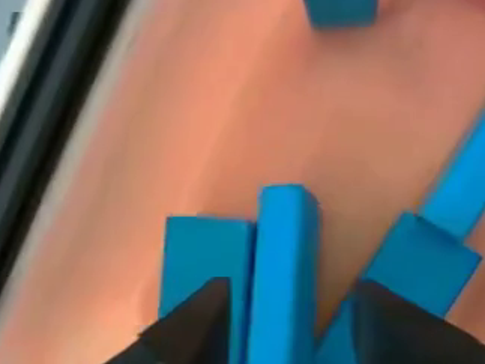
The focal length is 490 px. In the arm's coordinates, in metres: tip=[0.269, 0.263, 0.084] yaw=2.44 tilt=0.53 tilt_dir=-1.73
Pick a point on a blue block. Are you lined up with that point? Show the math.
Blue block: pixel (286, 245)
Spot straight below the gripper: (336, 286)
Gap right in the image ≈ -0.011 m
Gap up in the image ≈ 0.014 m
Image right, in the arm's axes = (cos(yaw), sin(yaw)) = (cos(2.44), sin(2.44)) = (-0.764, 0.645)
Image up, in the arm's axes = (-sin(yaw), cos(yaw)) = (-0.645, -0.764)
Move = gap right × image right + gap up × image up = -0.011 × (-0.764, 0.645) + 0.014 × (-0.645, -0.764) = (-0.001, -0.018) m
New position = tip + move = (0.269, 0.263) + (-0.001, -0.018) = (0.268, 0.245) m
Length of the move = √((-0.001)² + (-0.018)²) = 0.018 m
Lined up (within 0.02 m)? 0.018 < 0.02, so yes
